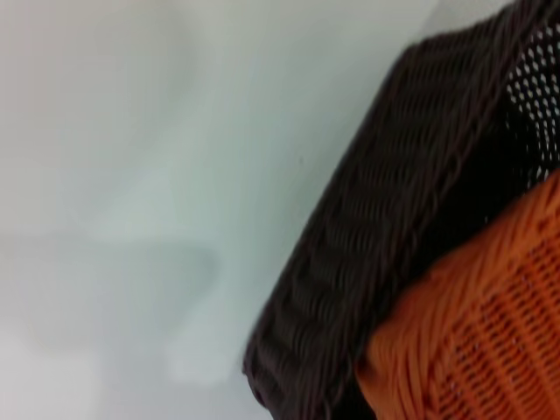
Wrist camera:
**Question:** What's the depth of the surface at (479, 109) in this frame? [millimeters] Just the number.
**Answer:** 243

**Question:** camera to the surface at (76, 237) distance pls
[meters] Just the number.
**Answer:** 0.250

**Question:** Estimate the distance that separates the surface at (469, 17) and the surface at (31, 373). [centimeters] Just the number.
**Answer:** 34.0

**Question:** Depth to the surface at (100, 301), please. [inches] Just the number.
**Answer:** 10.3

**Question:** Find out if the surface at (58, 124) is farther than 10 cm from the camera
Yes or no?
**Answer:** yes

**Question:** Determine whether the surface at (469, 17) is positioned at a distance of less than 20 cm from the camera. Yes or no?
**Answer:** no

